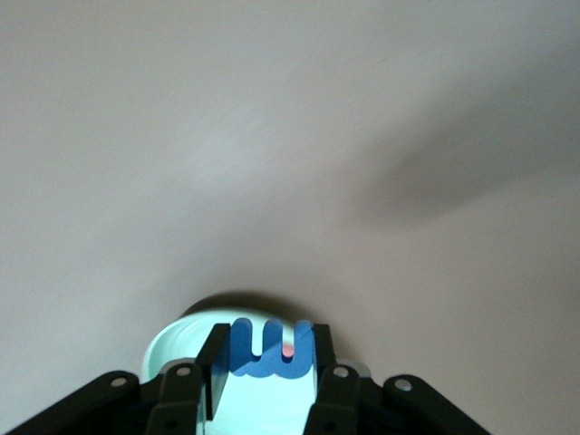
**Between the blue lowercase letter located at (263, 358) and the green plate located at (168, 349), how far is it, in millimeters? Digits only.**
235

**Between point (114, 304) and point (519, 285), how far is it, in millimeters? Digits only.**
359

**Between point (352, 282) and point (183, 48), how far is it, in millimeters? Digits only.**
213

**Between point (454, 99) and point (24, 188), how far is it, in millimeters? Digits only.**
363

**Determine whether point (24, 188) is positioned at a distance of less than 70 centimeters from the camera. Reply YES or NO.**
YES

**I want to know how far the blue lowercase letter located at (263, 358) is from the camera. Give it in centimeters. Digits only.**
14.9

